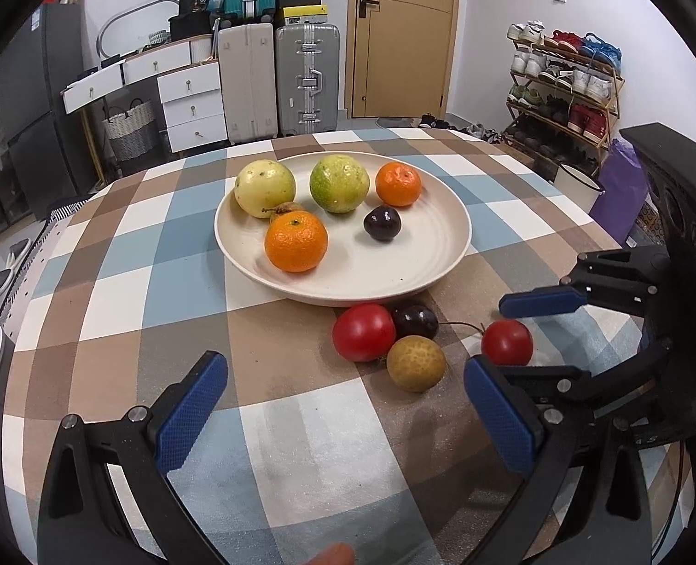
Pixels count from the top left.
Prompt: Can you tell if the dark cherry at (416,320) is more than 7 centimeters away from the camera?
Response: Yes.

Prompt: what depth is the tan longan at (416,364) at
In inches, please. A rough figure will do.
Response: 6 inches.

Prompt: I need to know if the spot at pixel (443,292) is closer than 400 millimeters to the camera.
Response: Yes.

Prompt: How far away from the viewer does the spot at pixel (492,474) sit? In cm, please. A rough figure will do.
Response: 12 centimeters.

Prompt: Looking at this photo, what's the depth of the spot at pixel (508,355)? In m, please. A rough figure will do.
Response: 0.14 meters.

